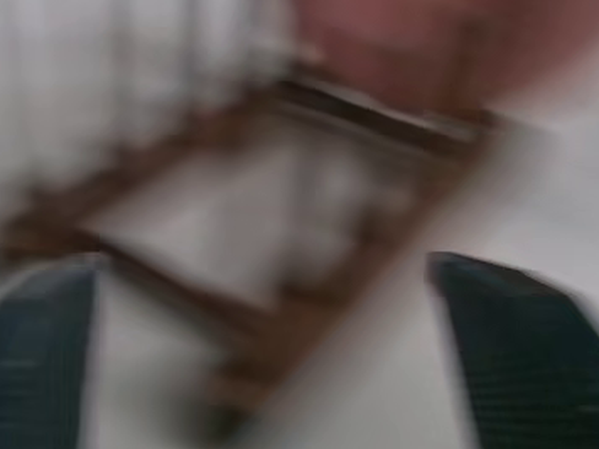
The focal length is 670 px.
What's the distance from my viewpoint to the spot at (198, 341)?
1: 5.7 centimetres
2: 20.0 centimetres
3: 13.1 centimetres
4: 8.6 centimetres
2
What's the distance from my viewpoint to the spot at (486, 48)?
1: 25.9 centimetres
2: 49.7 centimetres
1
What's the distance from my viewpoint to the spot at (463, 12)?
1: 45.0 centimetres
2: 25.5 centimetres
2
